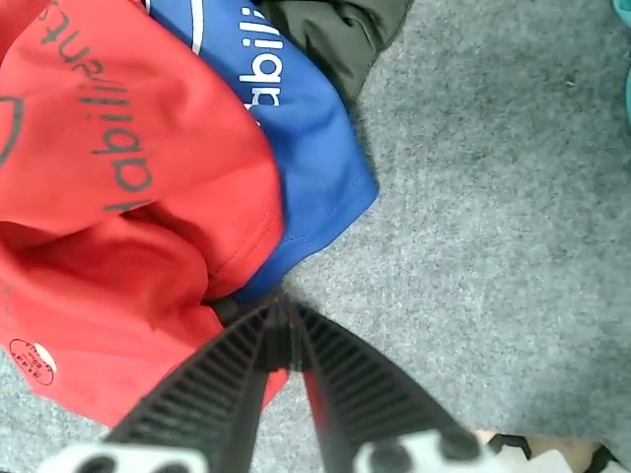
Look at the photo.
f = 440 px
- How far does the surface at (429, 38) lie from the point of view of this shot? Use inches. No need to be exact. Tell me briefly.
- Estimated at 9 inches.
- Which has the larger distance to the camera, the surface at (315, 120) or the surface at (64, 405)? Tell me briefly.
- Farther: the surface at (64, 405)
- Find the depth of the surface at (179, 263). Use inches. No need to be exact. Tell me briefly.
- I'd estimate 7 inches.
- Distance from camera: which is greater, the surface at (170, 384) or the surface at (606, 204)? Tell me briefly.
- The farther one is the surface at (606, 204).
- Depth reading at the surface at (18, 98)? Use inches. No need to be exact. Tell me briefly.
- Roughly 6 inches from the viewpoint.
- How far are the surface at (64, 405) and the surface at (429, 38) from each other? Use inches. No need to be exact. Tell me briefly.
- I'd say 11 inches.
